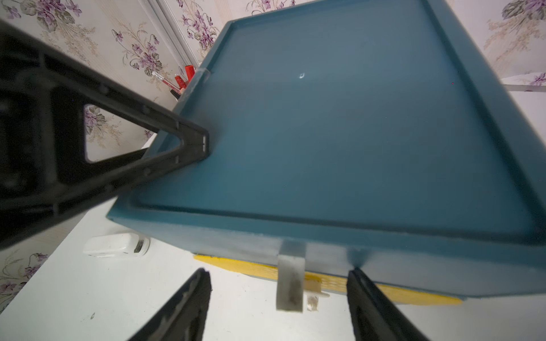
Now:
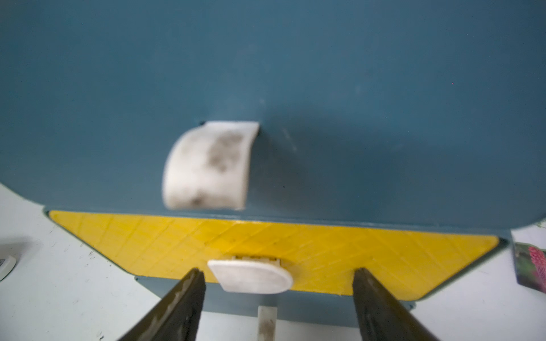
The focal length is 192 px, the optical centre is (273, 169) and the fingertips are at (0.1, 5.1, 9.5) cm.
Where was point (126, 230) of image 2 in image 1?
[231, 262]
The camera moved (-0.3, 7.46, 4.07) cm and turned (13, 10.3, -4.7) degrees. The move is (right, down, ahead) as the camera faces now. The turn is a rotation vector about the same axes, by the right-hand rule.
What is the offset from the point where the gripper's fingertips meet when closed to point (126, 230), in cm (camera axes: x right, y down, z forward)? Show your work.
Match in image 1: (231, 262)
Lens distortion: small, but non-square pixels can throw off triangulation
Depth ≈ 8.8 cm
Right of the camera ≈ -6.8 cm
Down from the camera ≈ 2.6 cm
From the fingertips = (right, down, depth) - fingertips = (-6.8, 2.6, 8.8) - (0.1, 5.1, 9.5) = (-6.9, -2.5, -0.7) cm
Between the fingers? no
